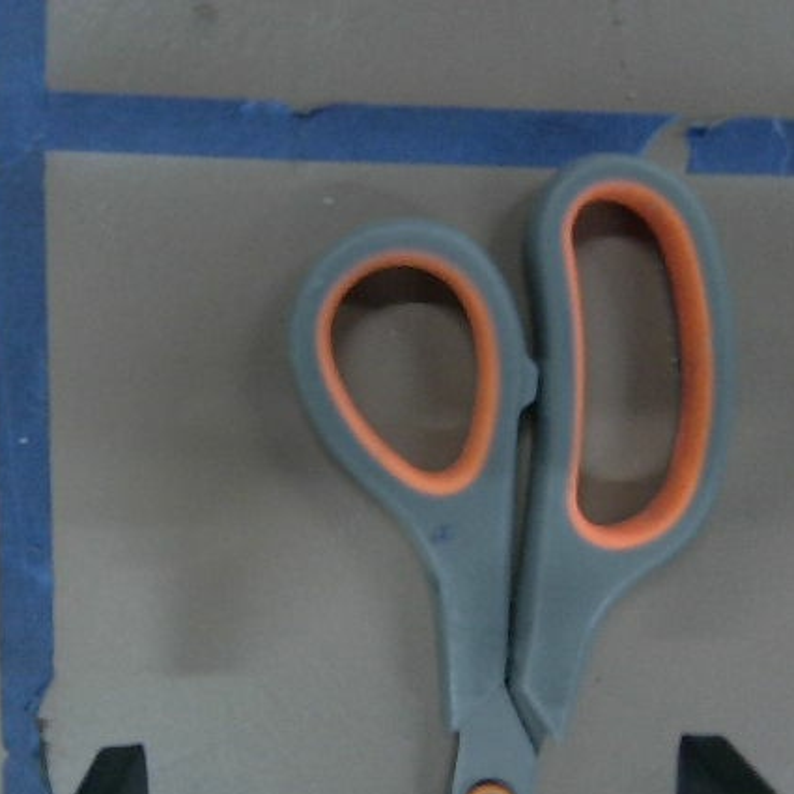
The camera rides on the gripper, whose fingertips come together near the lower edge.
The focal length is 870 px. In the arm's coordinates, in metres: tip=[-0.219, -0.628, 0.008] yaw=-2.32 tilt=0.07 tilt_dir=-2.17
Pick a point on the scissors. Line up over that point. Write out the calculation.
Scissors: at (486, 596)
Spot straight below the gripper: (398, 736)
Offset right in the image ≈ 0.016 m
Offset up in the image ≈ 0.030 m
Image right, in the arm's axes = (cos(yaw), sin(yaw)) = (cos(-2.32), sin(-2.32)) = (-0.681, -0.732)
Image up, in the arm's axes = (-sin(yaw), cos(yaw)) = (0.732, -0.681)
Move = offset right × image right + offset up × image up = 0.016 × (-0.681, -0.732) + 0.030 × (0.732, -0.681) = (0.011, -0.032) m
Target = tip + move = (-0.219, -0.628) + (0.011, -0.032) = (-0.208, -0.660) m
Distance to move = √(0.011² + (-0.032)²) = 0.034 m
Lined up before moving (within 0.02 m)? 0.034 ≥ 0.02, so no
